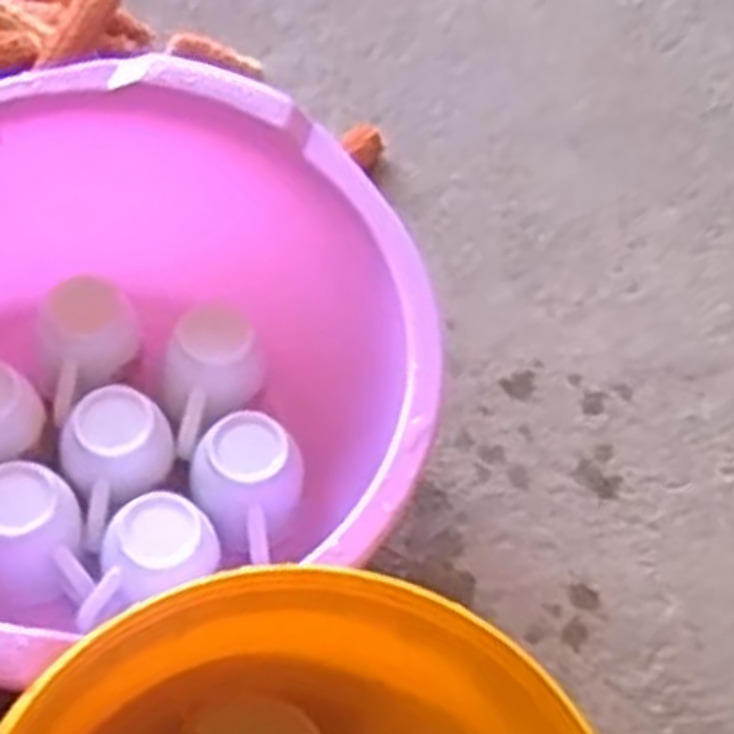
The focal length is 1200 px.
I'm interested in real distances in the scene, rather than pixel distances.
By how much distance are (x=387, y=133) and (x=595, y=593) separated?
397mm

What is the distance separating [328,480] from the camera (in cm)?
77.0

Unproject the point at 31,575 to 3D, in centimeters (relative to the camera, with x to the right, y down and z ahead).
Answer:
(-19.7, 12.2, 69.0)

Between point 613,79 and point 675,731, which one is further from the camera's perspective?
point 613,79

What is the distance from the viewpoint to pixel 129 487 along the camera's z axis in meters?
0.73

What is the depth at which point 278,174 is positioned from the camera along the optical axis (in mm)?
733

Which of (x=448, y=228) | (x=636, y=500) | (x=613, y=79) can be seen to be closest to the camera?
(x=636, y=500)

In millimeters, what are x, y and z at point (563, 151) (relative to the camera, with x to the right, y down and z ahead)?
(156, -171, 980)

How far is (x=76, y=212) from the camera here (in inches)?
28.86

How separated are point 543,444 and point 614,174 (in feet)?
0.85

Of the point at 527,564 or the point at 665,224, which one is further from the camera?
the point at 665,224

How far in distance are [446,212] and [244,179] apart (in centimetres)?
24.1

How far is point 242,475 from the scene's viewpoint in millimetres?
716

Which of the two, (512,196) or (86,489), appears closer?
(86,489)

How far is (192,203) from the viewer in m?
0.74

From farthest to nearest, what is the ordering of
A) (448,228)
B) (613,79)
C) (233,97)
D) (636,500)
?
1. (613,79)
2. (448,228)
3. (636,500)
4. (233,97)

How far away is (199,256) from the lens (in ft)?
2.48

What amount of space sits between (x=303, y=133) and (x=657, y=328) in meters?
0.32

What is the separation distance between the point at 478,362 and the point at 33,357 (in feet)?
1.03

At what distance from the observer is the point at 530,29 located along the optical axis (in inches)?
41.16

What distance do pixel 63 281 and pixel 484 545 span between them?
0.32 metres

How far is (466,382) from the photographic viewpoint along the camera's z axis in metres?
0.86

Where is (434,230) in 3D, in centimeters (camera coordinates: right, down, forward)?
(5.0, -10.3, 92.3)
